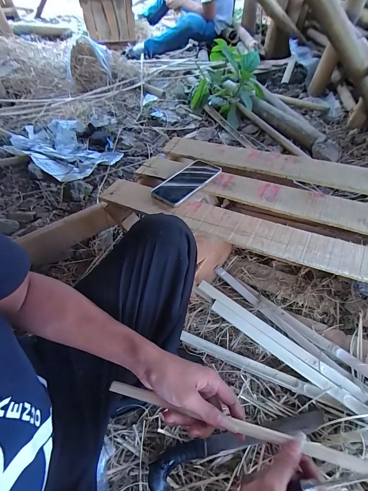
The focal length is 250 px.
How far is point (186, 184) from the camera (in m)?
0.568
